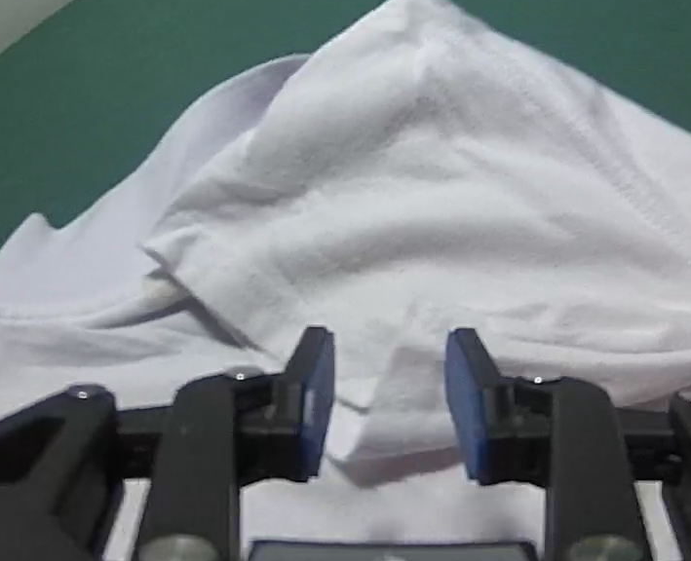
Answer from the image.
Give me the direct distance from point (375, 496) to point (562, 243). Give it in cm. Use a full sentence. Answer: Point (562, 243) lies at a distance from point (375, 496) of about 10.2 cm.
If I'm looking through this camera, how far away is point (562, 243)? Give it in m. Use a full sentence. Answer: In camera coordinates, point (562, 243) has a depth of 0.232 m.
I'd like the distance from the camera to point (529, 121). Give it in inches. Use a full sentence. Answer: Point (529, 121) appears at a camera distance of 10.2 in.
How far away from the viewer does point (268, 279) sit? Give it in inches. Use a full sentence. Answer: The distance from the camera to point (268, 279) is 10.2 in.
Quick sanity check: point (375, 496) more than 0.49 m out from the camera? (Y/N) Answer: N
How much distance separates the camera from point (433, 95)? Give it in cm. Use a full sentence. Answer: Seen from the camera, point (433, 95) lies at a depth of 26.5 cm.
